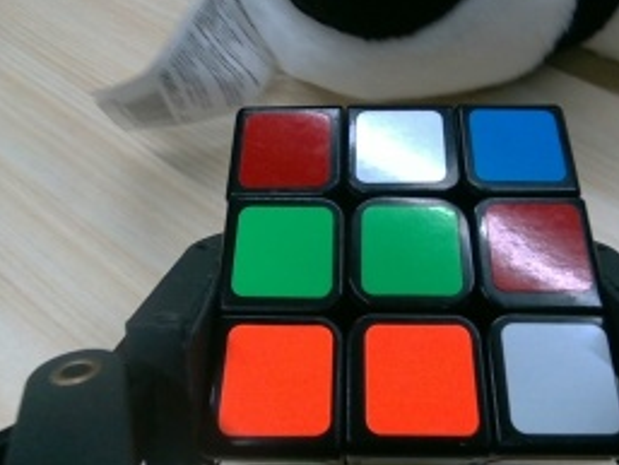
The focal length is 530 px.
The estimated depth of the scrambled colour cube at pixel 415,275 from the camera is 68 mm.
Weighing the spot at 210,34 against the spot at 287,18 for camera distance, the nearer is the spot at 287,18.
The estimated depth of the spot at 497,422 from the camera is 60 mm.
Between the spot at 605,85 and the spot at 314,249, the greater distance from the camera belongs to the spot at 605,85.
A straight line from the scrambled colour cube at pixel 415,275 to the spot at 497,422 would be 20 mm long.
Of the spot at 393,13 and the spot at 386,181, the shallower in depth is the spot at 386,181.
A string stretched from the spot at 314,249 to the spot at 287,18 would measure 96 mm.
